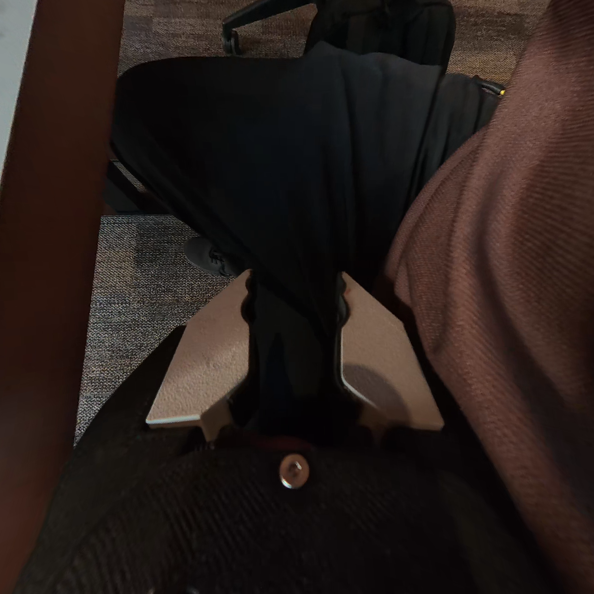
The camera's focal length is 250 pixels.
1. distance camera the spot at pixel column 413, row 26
roughly 0.426 m
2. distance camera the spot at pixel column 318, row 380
roughly 0.159 m
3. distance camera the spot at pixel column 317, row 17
roughly 0.456 m
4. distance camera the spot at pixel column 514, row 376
roughly 0.060 m
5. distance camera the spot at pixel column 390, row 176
roughly 0.163 m
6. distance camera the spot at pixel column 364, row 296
roughly 0.109 m
